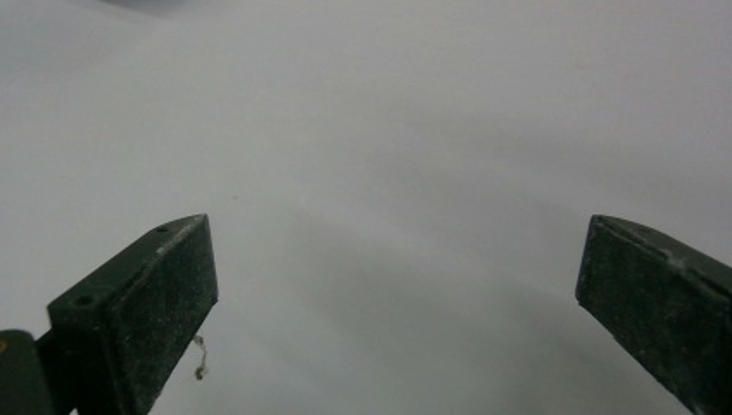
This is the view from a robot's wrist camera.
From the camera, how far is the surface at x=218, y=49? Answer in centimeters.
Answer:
~19.7 cm.
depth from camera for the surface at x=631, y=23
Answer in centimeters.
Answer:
~15.9 cm.
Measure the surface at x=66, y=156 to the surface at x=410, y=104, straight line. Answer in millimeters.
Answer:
~161 mm.
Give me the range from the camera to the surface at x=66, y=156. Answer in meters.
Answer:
~0.175 m.
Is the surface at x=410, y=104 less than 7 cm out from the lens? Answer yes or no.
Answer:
No.
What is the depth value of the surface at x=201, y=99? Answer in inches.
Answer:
~7.1 in.
